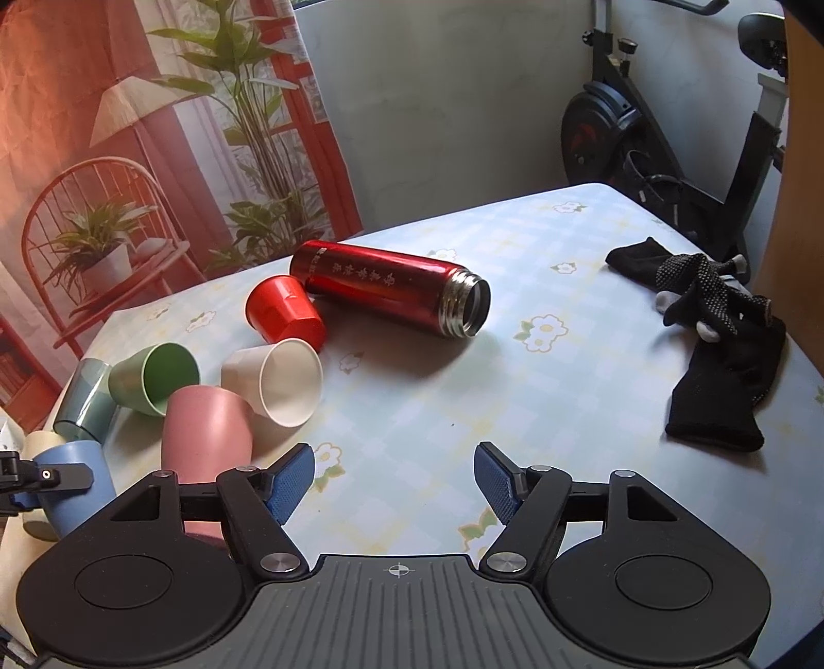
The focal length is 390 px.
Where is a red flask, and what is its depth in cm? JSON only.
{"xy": [436, 296], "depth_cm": 28.0}
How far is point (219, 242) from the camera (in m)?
0.916
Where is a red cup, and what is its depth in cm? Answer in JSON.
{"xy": [281, 312], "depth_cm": 31.8}
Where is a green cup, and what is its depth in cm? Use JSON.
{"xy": [144, 380], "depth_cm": 31.0}
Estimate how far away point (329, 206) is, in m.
1.052
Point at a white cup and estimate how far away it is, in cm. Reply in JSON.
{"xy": [278, 380], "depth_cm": 27.7}
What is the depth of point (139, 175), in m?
0.689
